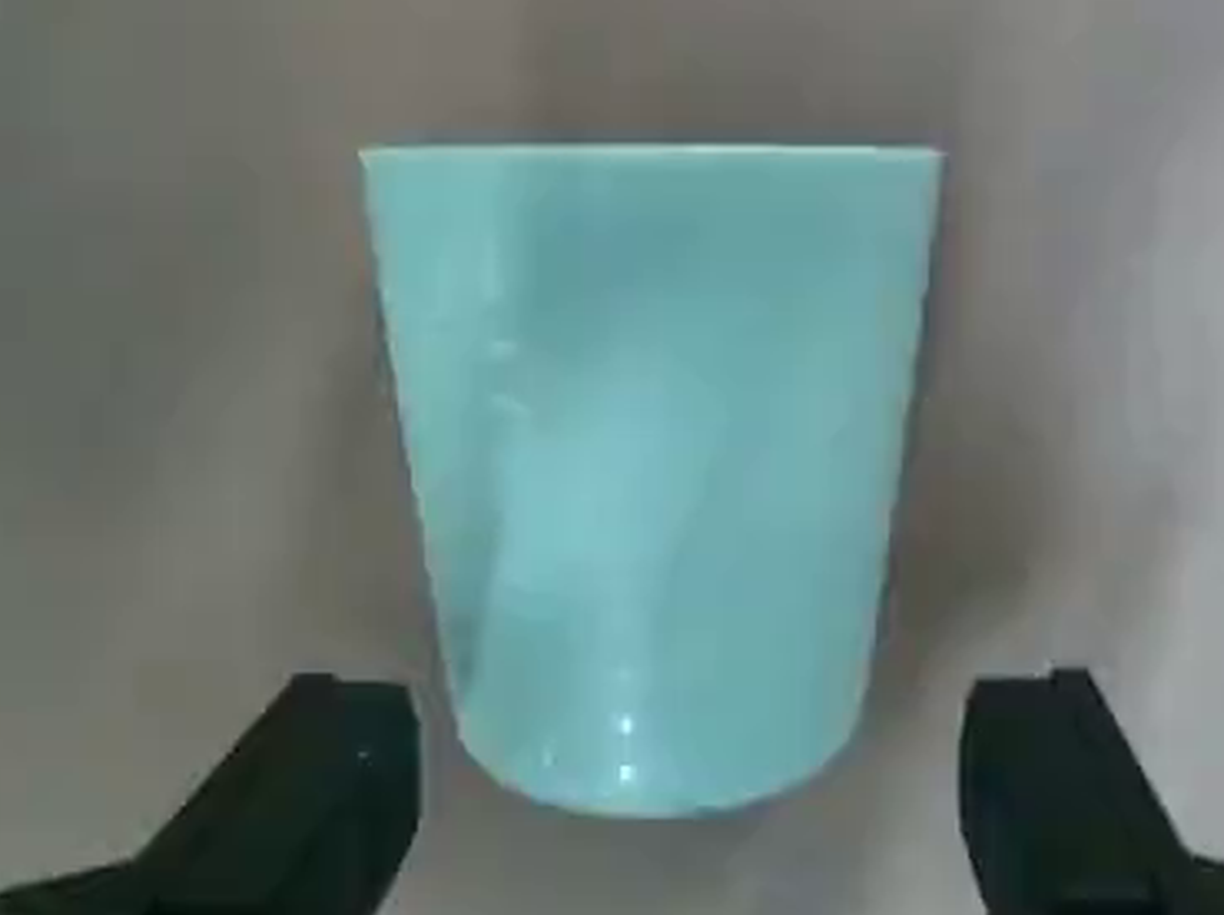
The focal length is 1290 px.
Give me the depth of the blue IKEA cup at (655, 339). About 0.142 metres.
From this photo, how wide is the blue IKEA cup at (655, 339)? About 0.060 metres.
